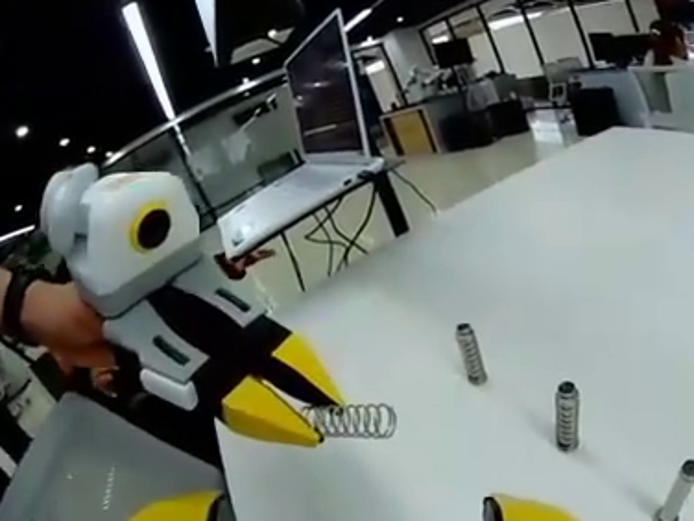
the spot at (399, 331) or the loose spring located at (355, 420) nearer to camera The loose spring located at (355, 420)
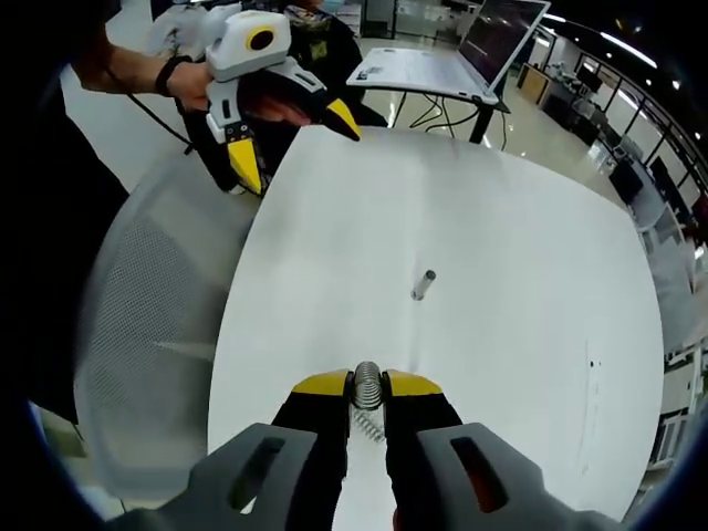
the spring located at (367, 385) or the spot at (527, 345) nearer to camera The spring located at (367, 385)
